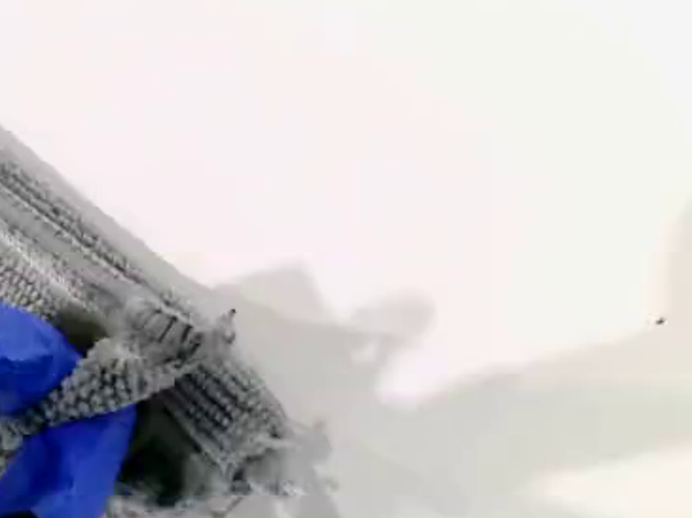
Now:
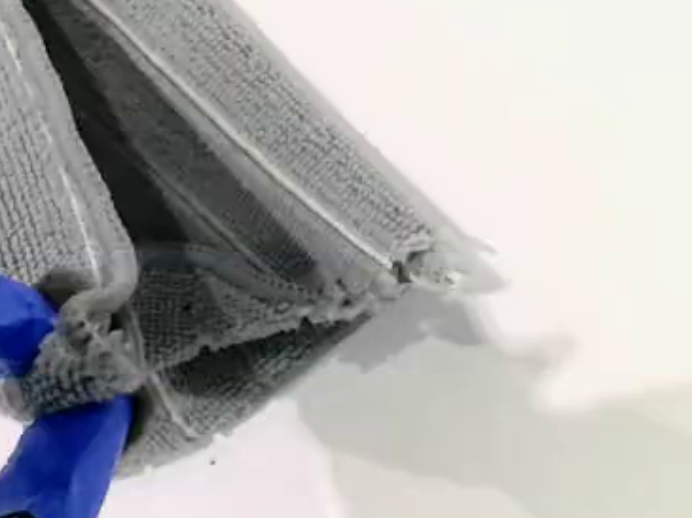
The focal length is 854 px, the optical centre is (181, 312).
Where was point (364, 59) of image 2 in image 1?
[315, 342]
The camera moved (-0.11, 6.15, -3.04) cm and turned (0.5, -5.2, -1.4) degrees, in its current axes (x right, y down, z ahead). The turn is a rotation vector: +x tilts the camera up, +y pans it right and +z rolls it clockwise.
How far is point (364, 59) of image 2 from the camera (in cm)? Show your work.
Same point in image 1: (315, 342)
Lens distortion: small
Without the rotation = (315, 342) rotated by (-0.5, 5.2, 1.4) degrees = (395, 354)
Shift in y = 354 - 59 = 295 px
Pixels from centre = 354 - 312 = 42 px
Depth = (focal length × move down - pixels from centre × move ahead) / shift = (854 × 6.15 - 42 × (-3.04)) / 295 = (5252.1 - (-127.68)) / 295 = 5379.78 / 295 = 18.2 cm
